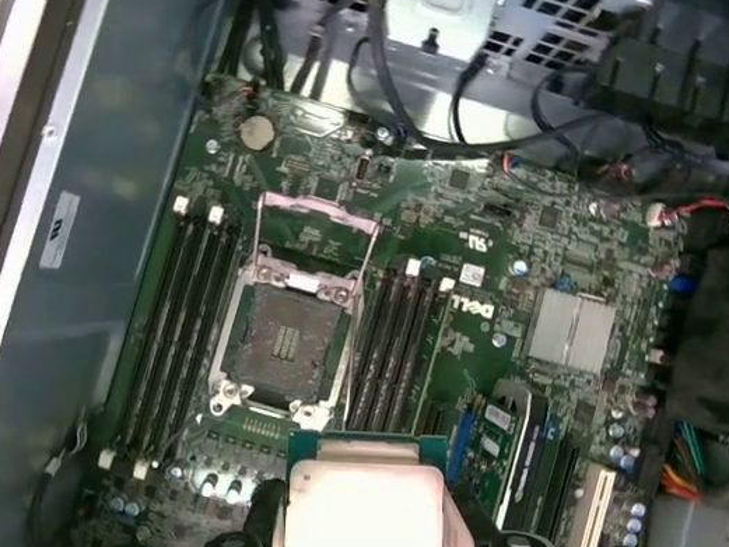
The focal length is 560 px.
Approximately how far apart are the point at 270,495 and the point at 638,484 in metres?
0.272

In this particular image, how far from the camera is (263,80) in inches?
13.60

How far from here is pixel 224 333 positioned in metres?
0.319

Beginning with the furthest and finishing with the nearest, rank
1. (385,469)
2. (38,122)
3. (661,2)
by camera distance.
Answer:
(661,2) > (38,122) > (385,469)

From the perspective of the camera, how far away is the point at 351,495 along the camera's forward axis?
0.148m

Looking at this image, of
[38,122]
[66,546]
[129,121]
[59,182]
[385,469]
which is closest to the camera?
[385,469]

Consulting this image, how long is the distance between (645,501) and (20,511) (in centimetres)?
33.7

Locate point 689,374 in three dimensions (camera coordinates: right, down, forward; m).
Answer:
(0.173, 0.054, 0.303)

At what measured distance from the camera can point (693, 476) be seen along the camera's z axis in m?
0.304

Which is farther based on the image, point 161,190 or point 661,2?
point 161,190

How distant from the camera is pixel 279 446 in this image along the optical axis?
1.052 ft

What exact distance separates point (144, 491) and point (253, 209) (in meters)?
0.176

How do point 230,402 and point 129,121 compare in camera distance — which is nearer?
point 129,121

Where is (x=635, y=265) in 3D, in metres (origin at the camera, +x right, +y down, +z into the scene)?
(0.164, -0.005, 0.343)

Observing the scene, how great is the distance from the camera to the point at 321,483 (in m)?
0.148

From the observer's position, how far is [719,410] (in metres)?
0.276

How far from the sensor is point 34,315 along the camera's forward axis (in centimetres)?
20.8

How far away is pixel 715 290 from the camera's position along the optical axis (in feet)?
0.995

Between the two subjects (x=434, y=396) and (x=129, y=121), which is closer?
(x=129, y=121)

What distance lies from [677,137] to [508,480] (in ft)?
0.650

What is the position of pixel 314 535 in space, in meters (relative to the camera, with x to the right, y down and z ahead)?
(-0.014, 0.071, 0.148)

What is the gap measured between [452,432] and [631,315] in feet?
0.424

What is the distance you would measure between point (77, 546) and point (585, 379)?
0.314 meters
